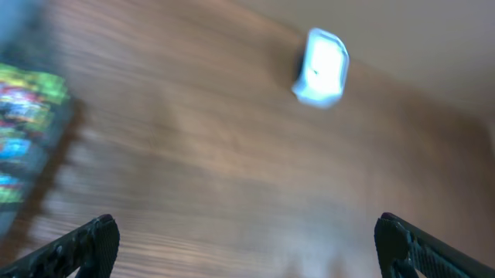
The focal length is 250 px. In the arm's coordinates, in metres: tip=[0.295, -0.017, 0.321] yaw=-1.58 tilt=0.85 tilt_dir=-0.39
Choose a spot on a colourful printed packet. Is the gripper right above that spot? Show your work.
Colourful printed packet: at (22, 139)
Where the gripper would land: (164, 221)
Offset right in the image ≈ -0.183 m
Offset up in the image ≈ 0.094 m
Image right, in the arm's axes = (cos(yaw), sin(yaw)) = (cos(-1.58), sin(-1.58)) = (-0.009, -1.000)
Image up, in the arm's axes = (-sin(yaw), cos(yaw)) = (1.000, -0.009)
Move = offset right × image right + offset up × image up = -0.183 × (-0.009, -1.000) + 0.094 × (1.000, -0.009) = (0.096, 0.182) m
Goal = tip + move = (0.295, -0.017) + (0.096, 0.182) = (0.391, 0.165) m
Distance to move = √(0.096² + 0.182²) = 0.206 m
Lined up (within 0.02 m)? 0.206 ≥ 0.02, so no
